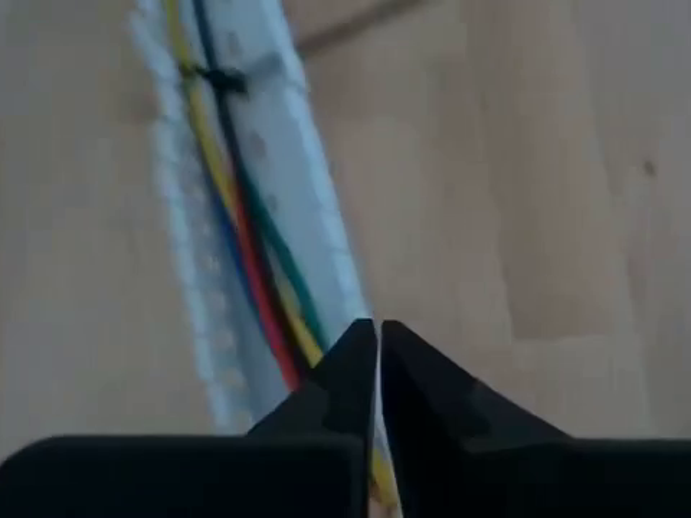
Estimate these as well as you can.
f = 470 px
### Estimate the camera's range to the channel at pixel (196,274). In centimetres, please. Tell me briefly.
From where the picture was taken, the channel at pixel (196,274) is about 18.8 cm away.

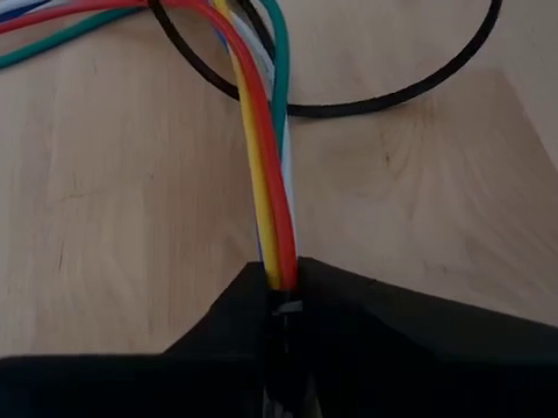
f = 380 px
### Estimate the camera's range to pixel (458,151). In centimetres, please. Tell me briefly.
From where the picture was taken, pixel (458,151) is about 11.6 cm away.

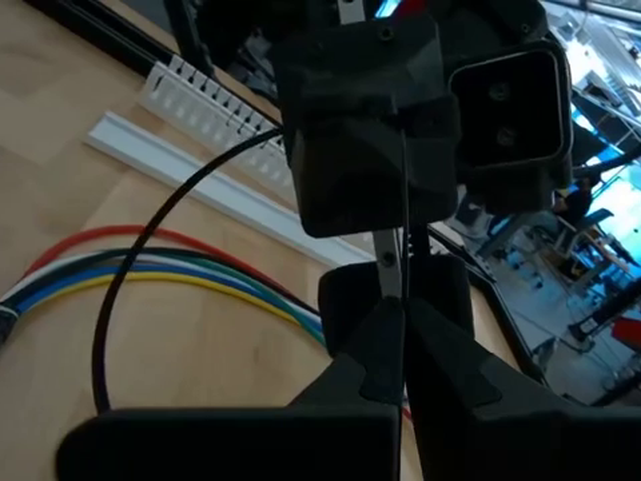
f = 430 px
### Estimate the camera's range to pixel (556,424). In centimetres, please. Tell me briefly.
From where the picture was taken, pixel (556,424) is about 3.5 cm away.

